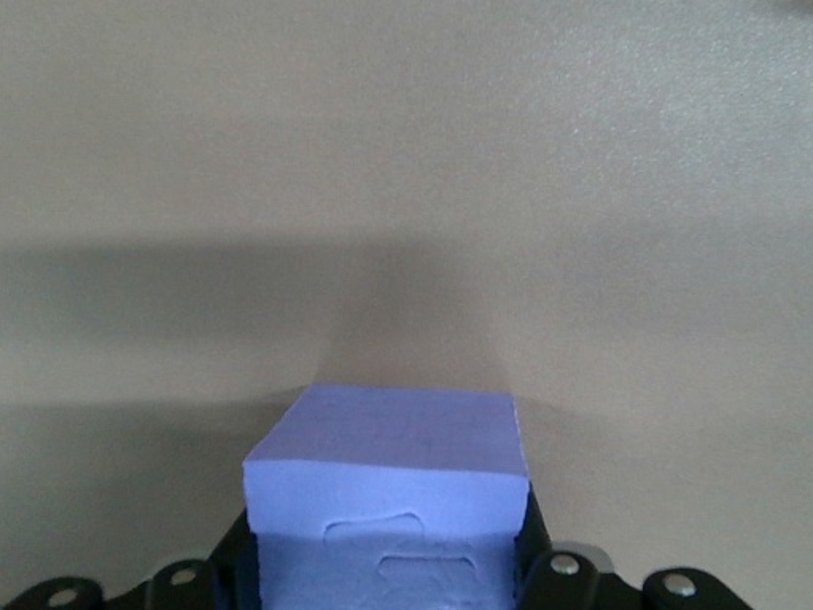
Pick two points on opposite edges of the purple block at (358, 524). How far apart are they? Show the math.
True span ≈ 5.7 cm
Edge pixels: (252, 524), (521, 524)
Span in the image = 521 - 252 = 269 px
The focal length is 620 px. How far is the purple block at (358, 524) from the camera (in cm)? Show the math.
Distance = focal length × true span / span in the image = 620 × 5.7 / 269 = 13.1 cm
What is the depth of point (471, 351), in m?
0.178
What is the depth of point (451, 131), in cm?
16.8
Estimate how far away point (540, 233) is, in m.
0.171
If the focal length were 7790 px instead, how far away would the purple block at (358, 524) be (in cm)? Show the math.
Distance = focal length × true span / span in the image = 7790 × 5.7 / 269 = 165.1 cm
